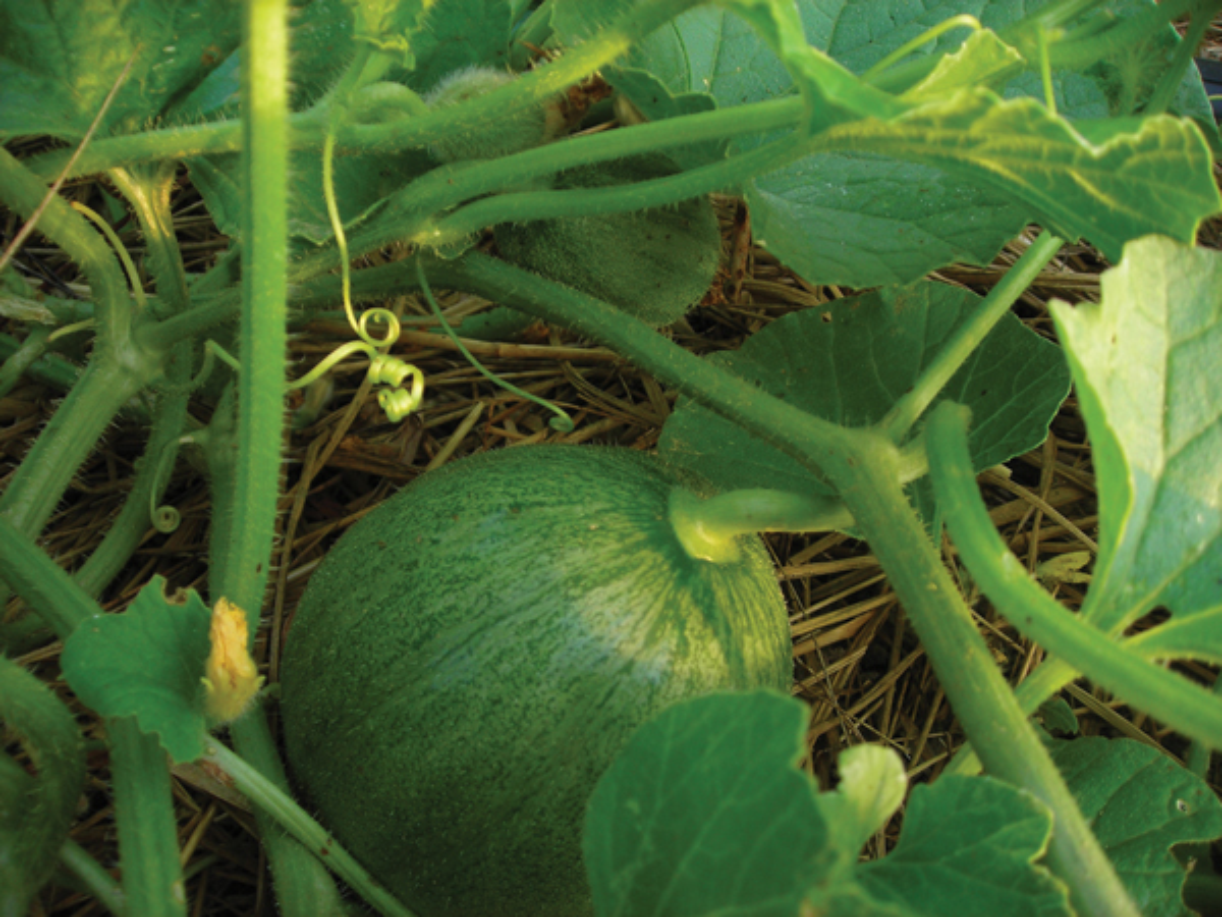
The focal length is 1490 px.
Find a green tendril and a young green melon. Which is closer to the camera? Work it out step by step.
Green tendril: at (339, 227), depth ≈ 38.4 cm
Young green melon: at (624, 245), depth ≈ 46.6 cm
Depths: 38.4 < 46.6
Closer to the camera: green tendril
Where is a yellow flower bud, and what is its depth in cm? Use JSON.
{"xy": [229, 667], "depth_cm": 33.9}
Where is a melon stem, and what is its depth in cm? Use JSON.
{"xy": [748, 518], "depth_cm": 39.0}
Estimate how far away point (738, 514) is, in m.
0.39
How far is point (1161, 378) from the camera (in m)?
0.33
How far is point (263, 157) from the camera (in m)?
0.33
